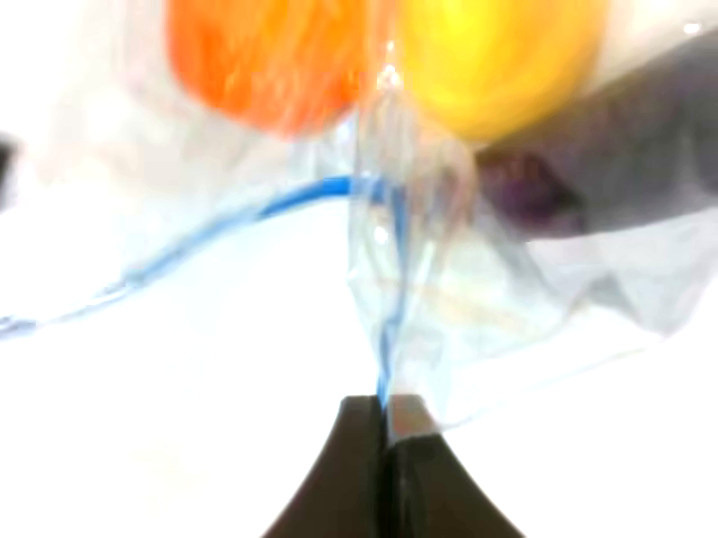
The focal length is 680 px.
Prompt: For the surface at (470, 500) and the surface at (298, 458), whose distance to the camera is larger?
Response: The surface at (298, 458)

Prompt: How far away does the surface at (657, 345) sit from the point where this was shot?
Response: About 18.1 cm

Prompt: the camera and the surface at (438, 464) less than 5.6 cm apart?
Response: No

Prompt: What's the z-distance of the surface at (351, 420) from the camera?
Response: About 10.4 cm

